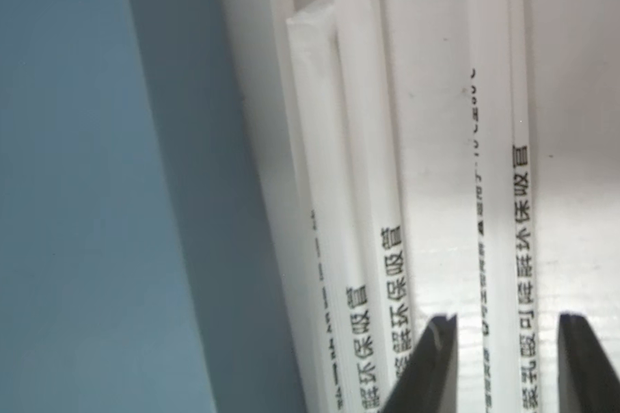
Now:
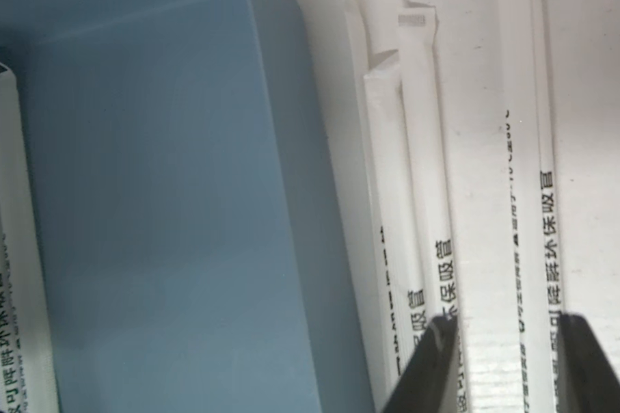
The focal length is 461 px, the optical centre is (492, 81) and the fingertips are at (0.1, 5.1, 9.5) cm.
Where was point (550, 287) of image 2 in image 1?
[521, 284]
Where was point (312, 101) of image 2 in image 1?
[217, 52]
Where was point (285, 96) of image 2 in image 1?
[170, 43]
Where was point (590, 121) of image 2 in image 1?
[576, 84]
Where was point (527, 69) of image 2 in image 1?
[499, 17]
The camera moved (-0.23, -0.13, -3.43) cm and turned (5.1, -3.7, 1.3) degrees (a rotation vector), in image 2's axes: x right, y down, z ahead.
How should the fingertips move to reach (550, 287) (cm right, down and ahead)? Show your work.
Match in image 1: (521, 284)
Lens distortion: small
Without the rotation = (521, 284) rotated by (-5.1, 3.7, -1.3) degrees = (558, 336)
Shift in y = 336 - 287 = 49 px
Pixels from centre = 336 - 81 = 255 px
Depth = (focal length · move down - pixels from centre · move ahead) / shift = (461 · (-0.13) - 255 · (-3.43)) / 49 = (-59.93 - (-874.65)) / 49 = 814.72 / 49 = 16.6 cm
Right of the camera ≈ 2.1 cm
Down from the camera ≈ 6.9 cm
From the fingertips = (right, down, depth) - fingertips = (2.1, 6.9, 16.6) - (0.1, 5.1, 9.5) = (2.0, 1.8, 7.1) cm
Is that point where the fingertips would close? no
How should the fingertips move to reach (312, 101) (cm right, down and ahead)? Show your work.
Match in image 1: (217, 52)
Lens distortion: small
Without the rotation = (217, 52) rotated by (-5.1, 3.7, -1.3) degrees = (256, 99)
Shift in x = 256 - 312 = -56 px
Pixels from centre = 256 - 492 = -236 px
Depth = (focal length · move right - pixels from centre · move ahead) / shift = (461 · (-0.23) - (-236) · (-3.43)) / (-56) = (-106.03 - 809.48) / (-56) = -915.51 / (-56) = 16.3 cm
Right of the camera = (x - centre x) · depth / focal length = (312 - 492) · 16.3 / 461 = -6.4 cm
Down from the camera = (y - centre y) · depth / focal length = (101 - 81) · 16.3 / 461 = 0.7 cm
From the fingertips = (right, down, depth) - fingertips = (-6.4, 0.7, 16.3) - (0.1, 5.1, 9.5) = (-6.5, -4.4, 6.8) cm
Is that point where the fingertips would close? no
